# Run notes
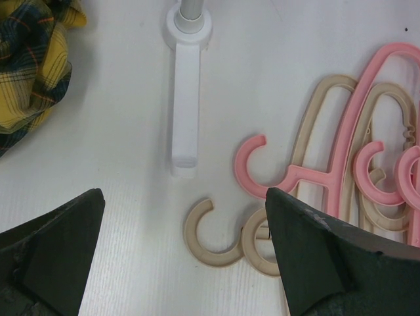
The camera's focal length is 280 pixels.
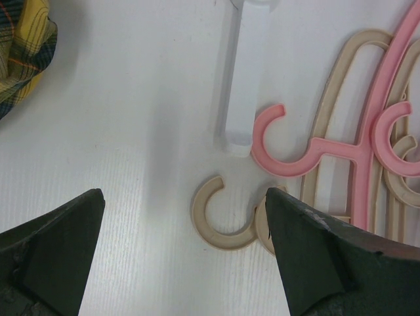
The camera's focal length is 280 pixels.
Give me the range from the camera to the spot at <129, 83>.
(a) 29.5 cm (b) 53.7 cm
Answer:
a
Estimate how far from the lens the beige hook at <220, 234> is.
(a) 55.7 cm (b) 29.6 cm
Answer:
b
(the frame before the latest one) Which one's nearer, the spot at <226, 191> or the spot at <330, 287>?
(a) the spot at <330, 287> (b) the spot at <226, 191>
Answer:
a
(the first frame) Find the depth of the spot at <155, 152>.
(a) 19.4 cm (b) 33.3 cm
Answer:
b
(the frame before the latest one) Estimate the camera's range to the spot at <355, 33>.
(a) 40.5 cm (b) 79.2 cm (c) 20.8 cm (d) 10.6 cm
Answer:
a
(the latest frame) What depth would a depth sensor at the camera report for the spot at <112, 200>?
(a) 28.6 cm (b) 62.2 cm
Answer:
a
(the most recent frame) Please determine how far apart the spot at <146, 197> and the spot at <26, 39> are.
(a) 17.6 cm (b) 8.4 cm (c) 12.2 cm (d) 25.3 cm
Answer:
a
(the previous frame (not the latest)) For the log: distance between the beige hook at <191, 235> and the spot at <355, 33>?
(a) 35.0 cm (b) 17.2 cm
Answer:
a
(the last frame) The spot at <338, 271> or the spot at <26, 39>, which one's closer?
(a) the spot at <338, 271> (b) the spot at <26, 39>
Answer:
a
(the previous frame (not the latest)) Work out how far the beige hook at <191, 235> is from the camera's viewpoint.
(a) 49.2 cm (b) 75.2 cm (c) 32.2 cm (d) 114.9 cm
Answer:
c
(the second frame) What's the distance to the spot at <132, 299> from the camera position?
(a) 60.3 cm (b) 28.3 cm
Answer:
b
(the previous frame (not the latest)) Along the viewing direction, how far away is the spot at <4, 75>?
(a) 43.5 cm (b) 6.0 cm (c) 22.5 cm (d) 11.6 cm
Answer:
c
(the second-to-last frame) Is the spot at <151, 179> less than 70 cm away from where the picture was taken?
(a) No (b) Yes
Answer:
b
